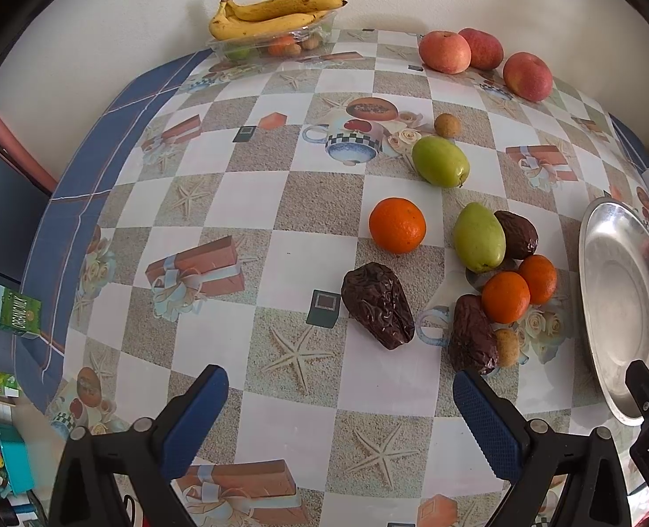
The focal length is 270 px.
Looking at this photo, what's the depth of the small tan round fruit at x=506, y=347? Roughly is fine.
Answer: 14 cm
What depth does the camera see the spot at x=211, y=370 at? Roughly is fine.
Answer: 9 cm
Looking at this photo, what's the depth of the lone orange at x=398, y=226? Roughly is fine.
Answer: 16 cm
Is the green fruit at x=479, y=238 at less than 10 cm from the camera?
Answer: no
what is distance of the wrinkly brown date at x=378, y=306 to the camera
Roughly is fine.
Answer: 15 cm
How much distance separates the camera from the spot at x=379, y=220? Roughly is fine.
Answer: 17 cm
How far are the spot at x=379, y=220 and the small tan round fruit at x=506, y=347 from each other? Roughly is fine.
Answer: 12 cm
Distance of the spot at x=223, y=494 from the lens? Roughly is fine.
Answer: 13 cm
